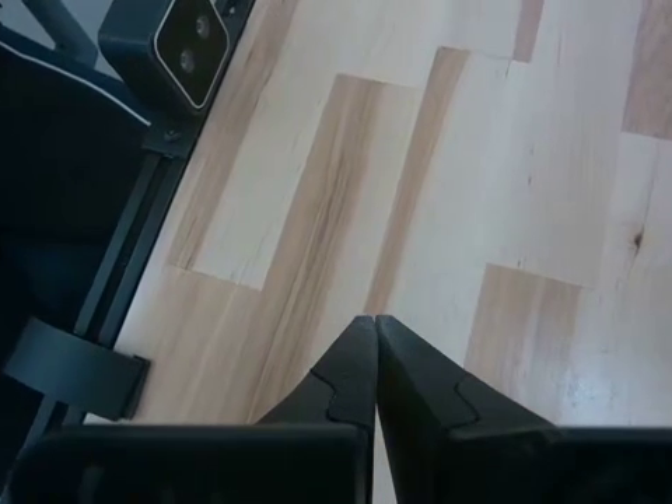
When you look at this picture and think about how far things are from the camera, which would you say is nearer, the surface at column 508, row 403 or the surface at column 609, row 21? surface at column 508, row 403
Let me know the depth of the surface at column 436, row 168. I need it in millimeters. 203
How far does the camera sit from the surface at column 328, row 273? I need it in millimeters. 194
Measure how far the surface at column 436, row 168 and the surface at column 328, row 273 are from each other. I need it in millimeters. 67
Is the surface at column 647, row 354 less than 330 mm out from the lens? Yep.
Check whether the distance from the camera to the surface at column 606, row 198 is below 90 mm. Nope.
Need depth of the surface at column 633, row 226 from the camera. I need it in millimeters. 188
